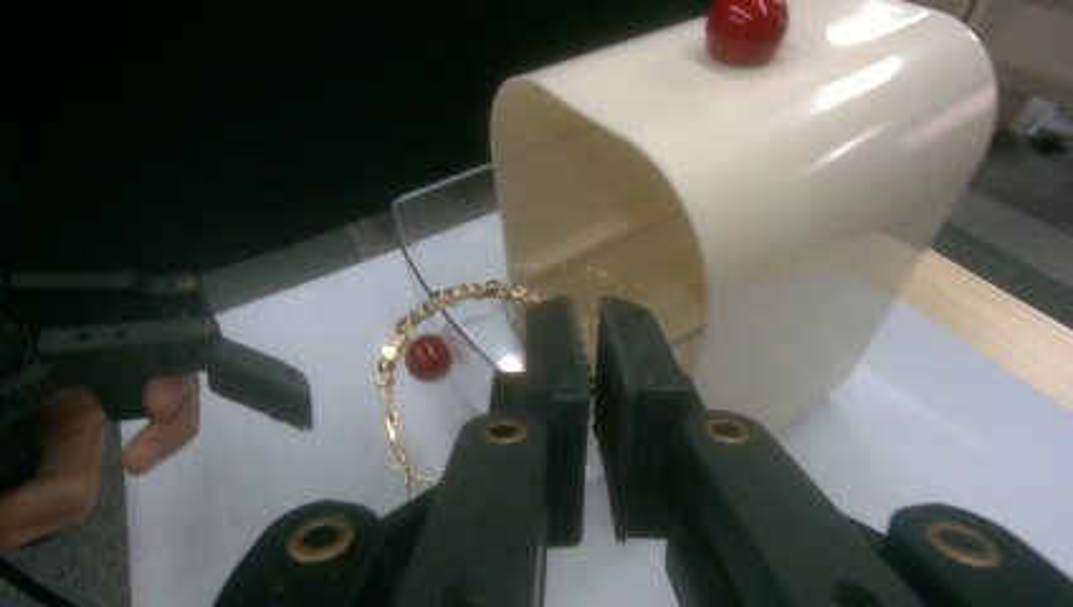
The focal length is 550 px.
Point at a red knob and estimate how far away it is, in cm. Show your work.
Pixel: (757, 36)
Endpoints: (707, 32), (783, 32)
Size in pixels = 783 - 707 = 76 px
True size ≈ 2.3 cm
Depth = focal length * true size / size in pixels = 550 * 2.3 / 76 = 16.6 cm
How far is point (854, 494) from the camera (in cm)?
29.7
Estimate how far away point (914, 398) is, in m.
0.336
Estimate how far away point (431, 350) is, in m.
0.196
